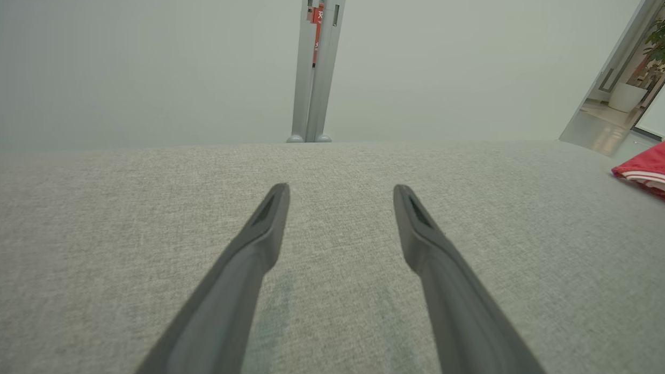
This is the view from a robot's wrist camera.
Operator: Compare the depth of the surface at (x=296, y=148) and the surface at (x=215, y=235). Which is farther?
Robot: The surface at (x=296, y=148) sits farther back.
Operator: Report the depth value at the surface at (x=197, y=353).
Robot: The surface at (x=197, y=353) sits about 2.1 inches away.
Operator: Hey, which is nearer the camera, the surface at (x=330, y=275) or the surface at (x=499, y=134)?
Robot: The surface at (x=330, y=275) sits closer.
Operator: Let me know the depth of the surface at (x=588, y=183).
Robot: I'd estimate 11.9 inches.
